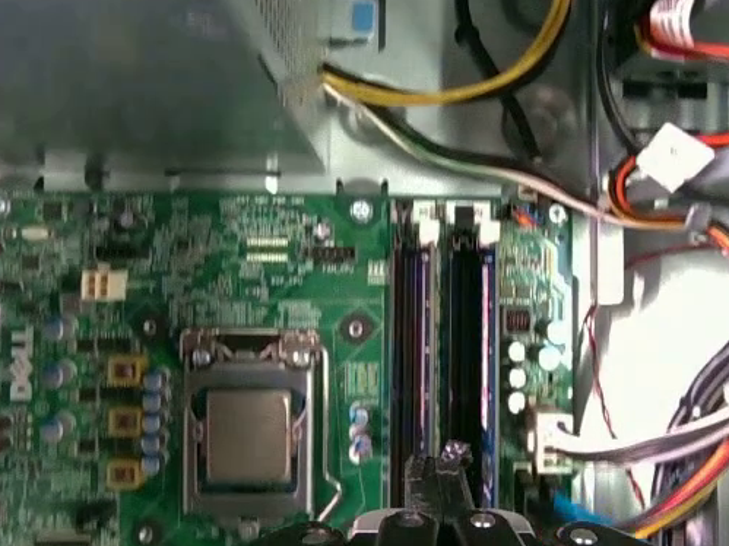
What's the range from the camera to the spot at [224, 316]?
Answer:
216 millimeters
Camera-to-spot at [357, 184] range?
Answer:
224 millimeters
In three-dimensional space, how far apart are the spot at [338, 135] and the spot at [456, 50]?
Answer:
58 millimeters
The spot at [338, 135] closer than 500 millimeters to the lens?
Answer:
yes
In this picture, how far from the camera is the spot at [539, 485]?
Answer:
198 millimeters
